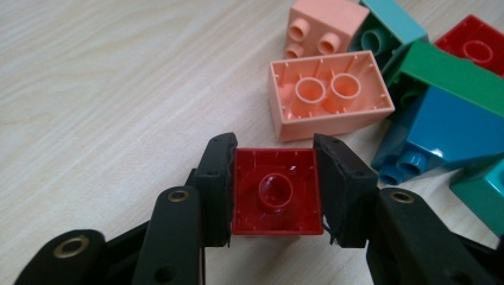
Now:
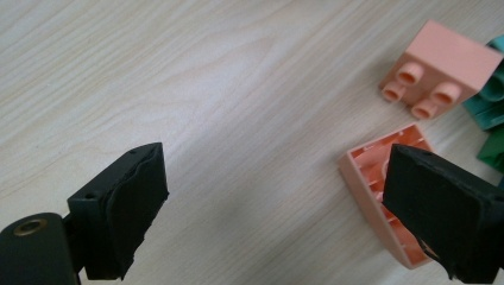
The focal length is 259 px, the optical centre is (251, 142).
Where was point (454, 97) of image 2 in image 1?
[335, 45]
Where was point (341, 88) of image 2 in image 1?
[251, 56]
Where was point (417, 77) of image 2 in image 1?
[305, 31]
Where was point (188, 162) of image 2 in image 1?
[98, 126]
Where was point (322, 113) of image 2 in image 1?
[233, 77]
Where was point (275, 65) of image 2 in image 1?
[190, 39]
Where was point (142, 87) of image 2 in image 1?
[55, 60]
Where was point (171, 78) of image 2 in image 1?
[87, 52]
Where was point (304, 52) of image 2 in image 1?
[218, 28]
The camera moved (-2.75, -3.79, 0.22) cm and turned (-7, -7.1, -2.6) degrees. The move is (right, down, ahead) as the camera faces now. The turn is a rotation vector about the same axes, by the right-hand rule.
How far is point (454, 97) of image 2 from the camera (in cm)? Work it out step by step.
Match in image 1: (335, 45)
Lens distortion: small
With the camera's turn undone = (335, 45) rotated by (7, 7.1, 2.6) degrees = (384, 6)
Parallax in y = 6 - 97 = -91 px
Pixels from centre = 6 - 142 = -136 px
Depth = (focal length * move down - pixels from centre * move ahead) / parallax = (259 * (-3.79) - (-136) * 0.22) / (-91) = (-981.61 - (-29.92)) / (-91) = -951.69 / (-91) = 10.5 cm
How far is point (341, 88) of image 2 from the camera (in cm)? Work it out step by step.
Match in image 1: (251, 56)
Lens distortion: small
With the camera's turn undone = (251, 56) rotated by (7, 7.1, 2.6) degrees = (289, 19)
Parallax in y = 19 - 88 = -69 px
Pixels from centre = 19 - 142 = -123 px
Depth = (focal length * move down - pixels from centre * move ahead) / parallax = (259 * (-3.79) - (-123) * 0.22) / (-69) = (-981.61 - (-27.06)) / (-69) = -954.55 / (-69) = 13.8 cm
